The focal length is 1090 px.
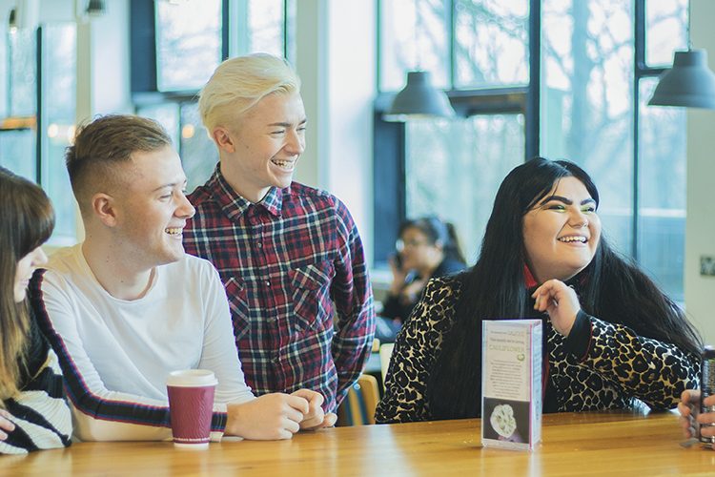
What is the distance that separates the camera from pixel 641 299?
2.73m

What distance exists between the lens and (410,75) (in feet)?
22.0

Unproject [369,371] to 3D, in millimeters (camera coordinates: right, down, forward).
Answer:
(54, 604, 4938)

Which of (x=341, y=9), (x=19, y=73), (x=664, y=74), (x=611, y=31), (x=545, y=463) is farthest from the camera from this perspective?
(x=19, y=73)

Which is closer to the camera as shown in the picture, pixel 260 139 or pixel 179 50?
pixel 260 139

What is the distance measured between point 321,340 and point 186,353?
0.66 m

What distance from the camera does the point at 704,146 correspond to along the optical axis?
230 inches

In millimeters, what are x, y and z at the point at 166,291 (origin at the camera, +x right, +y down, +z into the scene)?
(-429, 119, 2439)

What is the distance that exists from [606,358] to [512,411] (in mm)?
449

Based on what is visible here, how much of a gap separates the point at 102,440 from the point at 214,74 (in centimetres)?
116

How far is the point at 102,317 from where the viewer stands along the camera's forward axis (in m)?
2.33

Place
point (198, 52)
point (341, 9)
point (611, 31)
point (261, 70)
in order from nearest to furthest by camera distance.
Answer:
1. point (261, 70)
2. point (611, 31)
3. point (341, 9)
4. point (198, 52)

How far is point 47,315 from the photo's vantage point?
7.13 ft

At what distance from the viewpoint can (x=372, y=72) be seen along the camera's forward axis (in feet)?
27.3

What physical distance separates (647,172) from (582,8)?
113cm

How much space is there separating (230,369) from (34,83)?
34.8 ft

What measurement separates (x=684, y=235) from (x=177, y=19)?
5832 mm

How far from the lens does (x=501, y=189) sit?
270 centimetres

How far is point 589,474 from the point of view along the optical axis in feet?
6.47

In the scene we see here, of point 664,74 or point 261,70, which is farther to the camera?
point 664,74

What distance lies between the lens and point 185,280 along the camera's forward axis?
2.46 meters

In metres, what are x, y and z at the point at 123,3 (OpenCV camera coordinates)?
(-2.35, -2.36, 10.92)

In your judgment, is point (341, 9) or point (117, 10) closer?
point (341, 9)
